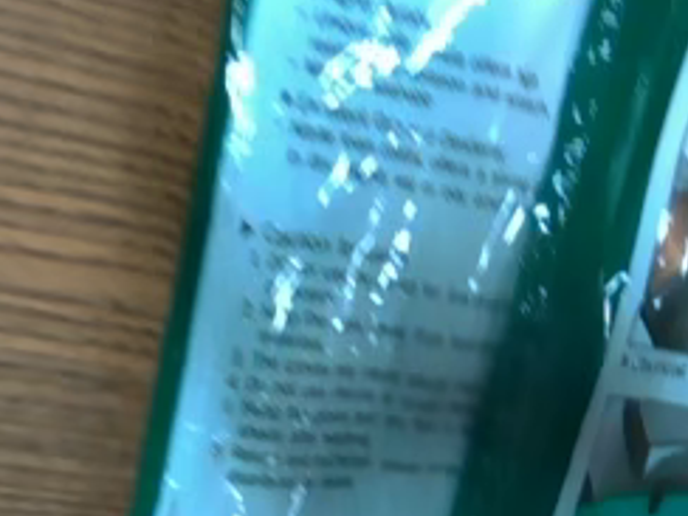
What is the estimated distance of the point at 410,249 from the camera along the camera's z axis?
0.139 m

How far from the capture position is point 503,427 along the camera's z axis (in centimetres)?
15.1

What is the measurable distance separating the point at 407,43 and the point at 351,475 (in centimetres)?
6.4

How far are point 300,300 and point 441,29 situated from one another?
44mm

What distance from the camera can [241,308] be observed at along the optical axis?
0.130m

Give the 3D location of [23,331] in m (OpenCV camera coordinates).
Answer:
(-0.047, 0.011, 0.131)

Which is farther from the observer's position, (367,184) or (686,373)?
(686,373)

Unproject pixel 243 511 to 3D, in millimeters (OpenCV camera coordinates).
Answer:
(-15, 38, 134)

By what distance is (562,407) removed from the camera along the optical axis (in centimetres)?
15.5

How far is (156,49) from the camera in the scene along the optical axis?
5.24 inches

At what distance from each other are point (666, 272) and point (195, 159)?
0.081m

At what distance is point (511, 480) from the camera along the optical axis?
0.502ft

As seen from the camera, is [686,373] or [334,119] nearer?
[334,119]

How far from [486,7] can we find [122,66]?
5.3 centimetres

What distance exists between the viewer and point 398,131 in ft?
0.444

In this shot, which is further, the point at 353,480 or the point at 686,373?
the point at 686,373

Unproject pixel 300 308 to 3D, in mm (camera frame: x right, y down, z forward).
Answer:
(-7, 8, 133)

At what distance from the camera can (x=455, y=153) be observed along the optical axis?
139 mm

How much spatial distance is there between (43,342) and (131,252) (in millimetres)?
19

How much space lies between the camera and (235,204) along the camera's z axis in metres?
0.128
